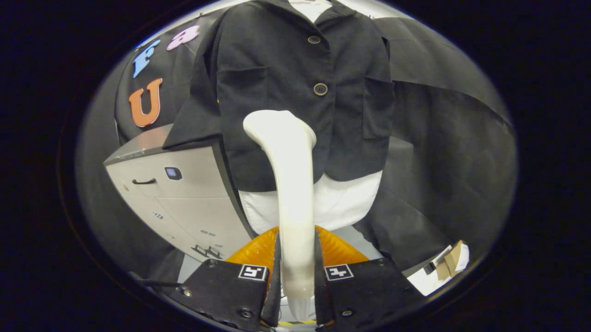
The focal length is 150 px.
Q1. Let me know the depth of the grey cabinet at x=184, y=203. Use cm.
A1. approximately 32.5 centimetres

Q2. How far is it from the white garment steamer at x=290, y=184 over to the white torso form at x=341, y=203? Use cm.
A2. approximately 24.8 centimetres

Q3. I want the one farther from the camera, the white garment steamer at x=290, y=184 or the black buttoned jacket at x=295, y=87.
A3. the black buttoned jacket

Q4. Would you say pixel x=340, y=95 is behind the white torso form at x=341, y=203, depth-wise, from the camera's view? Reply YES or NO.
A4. NO

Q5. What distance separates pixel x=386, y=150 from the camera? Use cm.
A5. approximately 31.0 centimetres

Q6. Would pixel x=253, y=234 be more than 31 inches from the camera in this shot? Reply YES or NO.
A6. NO

